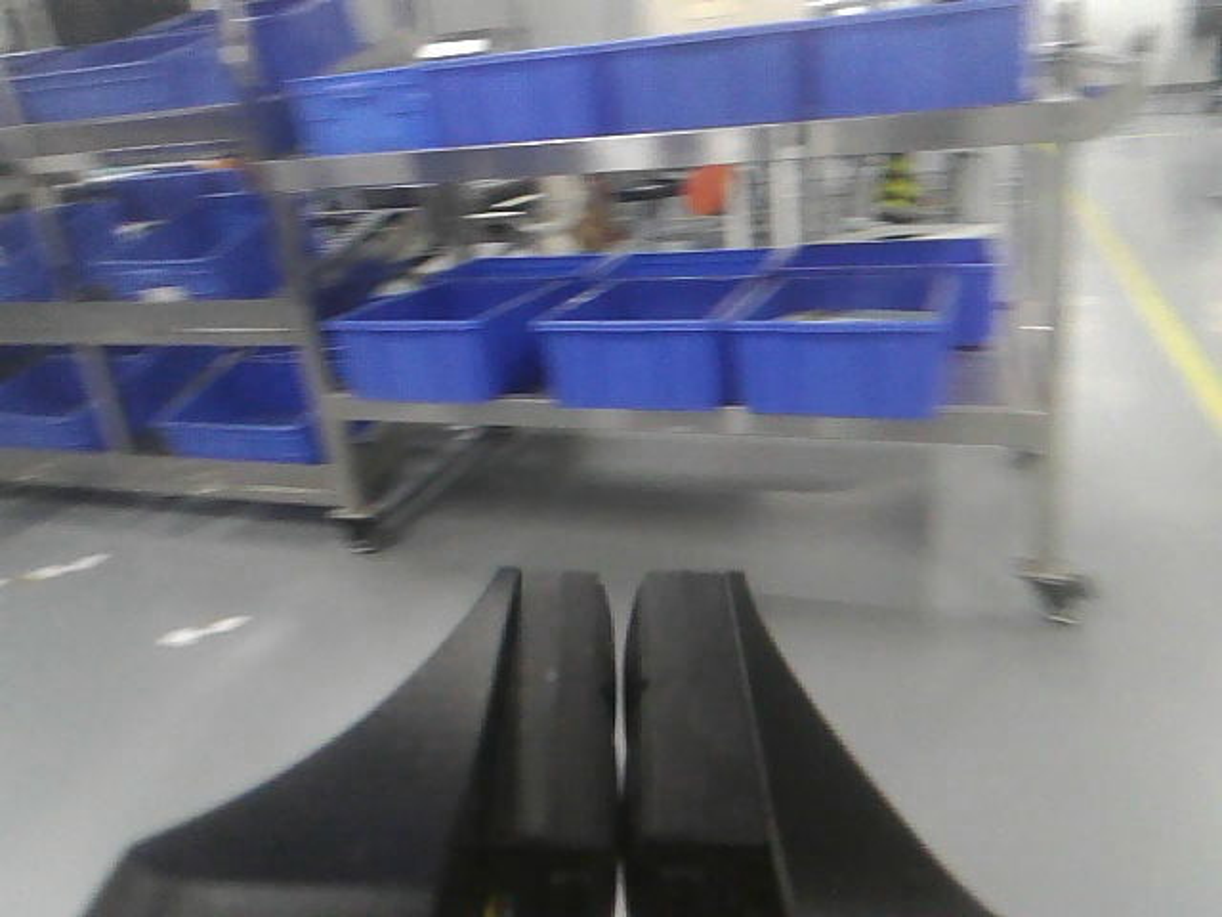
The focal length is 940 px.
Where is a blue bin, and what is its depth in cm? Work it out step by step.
Pixel: (871, 362)
Opposite edges: (732, 343), (944, 343)
Apparent size = 944 - 732 = 212 px
Physical size ≈ 34.4 cm
Depth = focal length × physical size / apparent size = 940 × 34.4 / 212 = 152.5 cm
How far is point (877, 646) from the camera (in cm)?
170.0
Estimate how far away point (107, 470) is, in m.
2.457
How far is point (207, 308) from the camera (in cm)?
209.0
